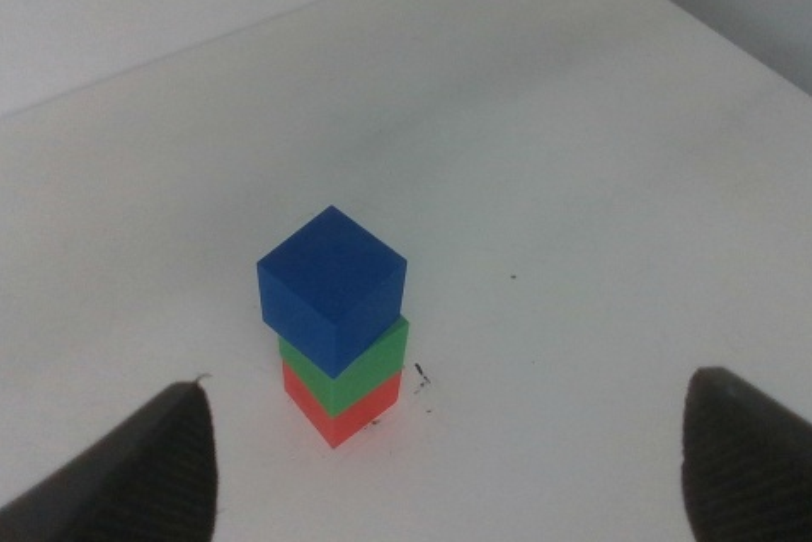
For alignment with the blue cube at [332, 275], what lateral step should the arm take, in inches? left: 1.8 in
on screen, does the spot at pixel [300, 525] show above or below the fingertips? below
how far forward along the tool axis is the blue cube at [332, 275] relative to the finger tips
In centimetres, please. around 23.6 cm
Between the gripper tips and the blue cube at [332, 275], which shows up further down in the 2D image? the gripper tips
